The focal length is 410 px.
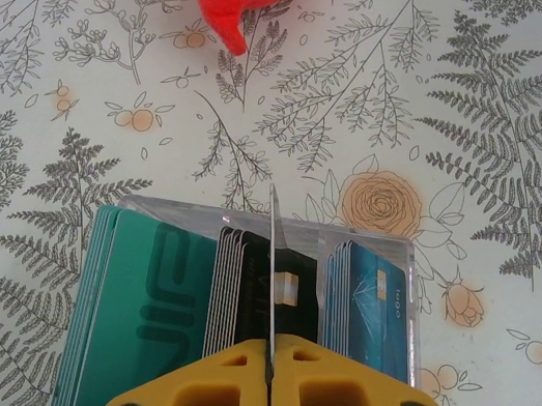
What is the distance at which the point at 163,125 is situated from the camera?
21.0 cm

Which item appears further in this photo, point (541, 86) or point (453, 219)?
point (541, 86)

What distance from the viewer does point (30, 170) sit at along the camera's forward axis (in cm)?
19.9

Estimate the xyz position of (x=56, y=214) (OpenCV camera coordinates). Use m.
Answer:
(-0.102, 0.006, 0.191)

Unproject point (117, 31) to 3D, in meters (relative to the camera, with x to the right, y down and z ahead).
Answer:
(-0.088, -0.098, 0.231)

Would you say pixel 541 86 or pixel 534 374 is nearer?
pixel 534 374

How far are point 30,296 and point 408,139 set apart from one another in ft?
0.647

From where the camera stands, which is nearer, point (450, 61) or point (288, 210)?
point (288, 210)

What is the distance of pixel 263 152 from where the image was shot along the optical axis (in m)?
0.207

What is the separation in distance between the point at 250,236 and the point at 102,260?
1.75 inches

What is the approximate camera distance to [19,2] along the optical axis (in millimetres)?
235

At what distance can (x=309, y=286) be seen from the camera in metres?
0.132

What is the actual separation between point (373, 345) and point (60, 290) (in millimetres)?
135

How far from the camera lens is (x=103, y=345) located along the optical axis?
10.7 centimetres

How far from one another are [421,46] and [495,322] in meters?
0.154

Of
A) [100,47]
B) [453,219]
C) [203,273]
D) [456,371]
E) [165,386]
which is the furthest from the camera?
[100,47]

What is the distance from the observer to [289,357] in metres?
0.080

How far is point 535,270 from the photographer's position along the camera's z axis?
0.629ft

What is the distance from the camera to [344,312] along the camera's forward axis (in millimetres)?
132

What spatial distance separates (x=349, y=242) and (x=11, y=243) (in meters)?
0.154

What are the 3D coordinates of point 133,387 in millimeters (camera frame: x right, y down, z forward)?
(-38, 51, 111)

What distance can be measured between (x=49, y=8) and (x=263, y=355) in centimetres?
24.7

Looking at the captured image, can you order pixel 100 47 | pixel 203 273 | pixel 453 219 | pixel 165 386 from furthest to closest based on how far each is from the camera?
pixel 100 47 → pixel 453 219 → pixel 203 273 → pixel 165 386
